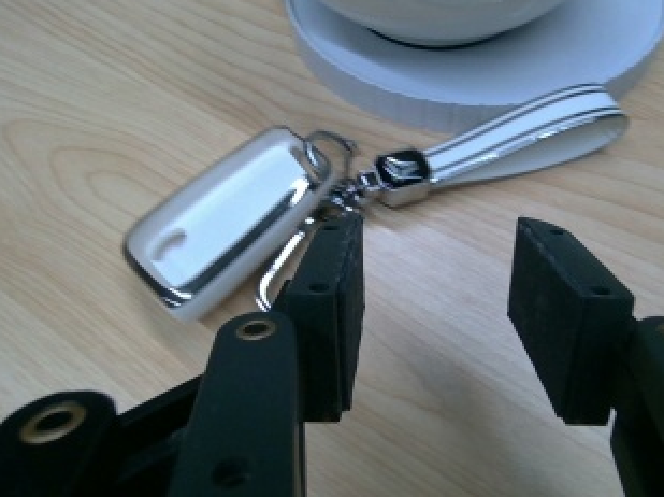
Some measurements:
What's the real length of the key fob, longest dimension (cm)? 6.3
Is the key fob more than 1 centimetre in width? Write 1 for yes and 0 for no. 1
